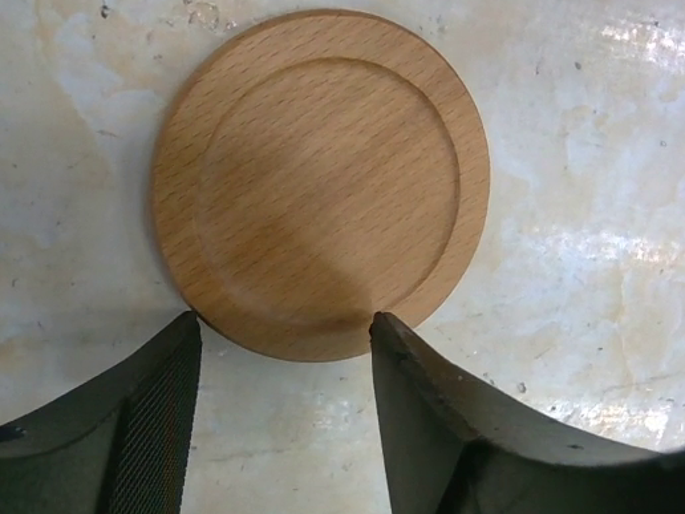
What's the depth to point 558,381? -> 19.5 centimeters
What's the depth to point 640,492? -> 4.3 centimeters
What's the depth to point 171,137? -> 13.1 centimeters
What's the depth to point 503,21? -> 15.5 centimeters
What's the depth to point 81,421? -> 7.6 centimeters
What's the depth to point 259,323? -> 15.0 centimeters
